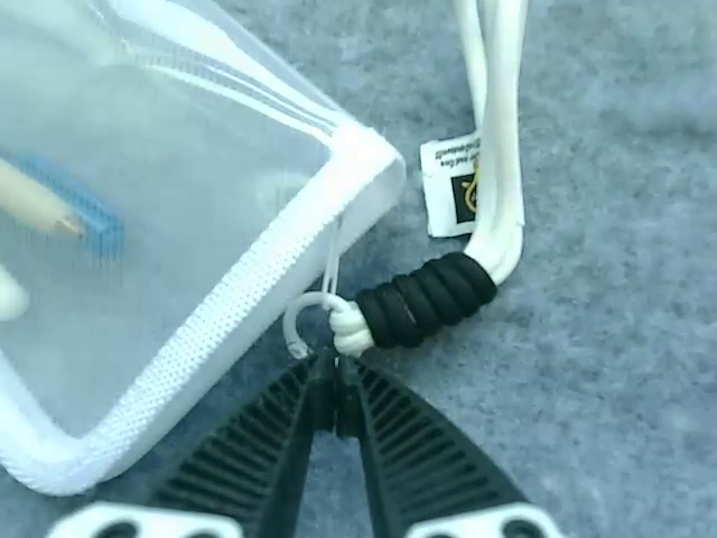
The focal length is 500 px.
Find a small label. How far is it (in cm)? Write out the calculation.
Location: (449, 161)
Edge pixels: (449, 140), (459, 235)
Span in pixels = sqrt((459 - 449)^2 + (235 - 140)^2) = 96 px
True span: about 2.9 cm
Distance = focal length * true span / span in pixels = 500 * 2.9 / 96 = 15.1 cm
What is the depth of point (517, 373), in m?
0.134
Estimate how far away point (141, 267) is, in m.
0.138
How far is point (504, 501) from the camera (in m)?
0.080
